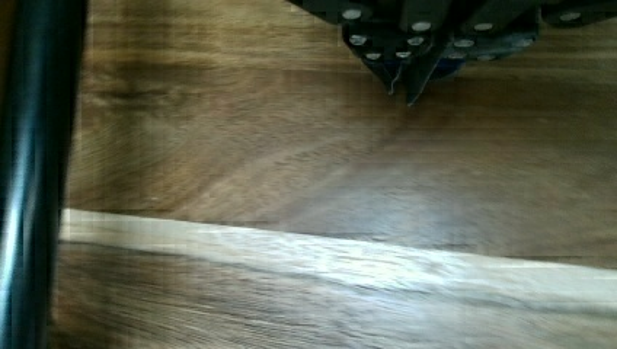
**i need the depth for the spot at (92, 322)**
about 21.0 cm

**Which object lies further away from the lens, the spot at (15, 130) or the spot at (303, 82)?**
the spot at (303, 82)

**i need the depth for the spot at (198, 329)**
about 20.2 cm

**distance from camera to the spot at (50, 44)?**
about 15.0 cm

**At what distance from the camera does the spot at (425, 162) appear?**
about 19.3 cm

**Find the distance between the spot at (591, 114) and the camera.**
about 18.4 cm

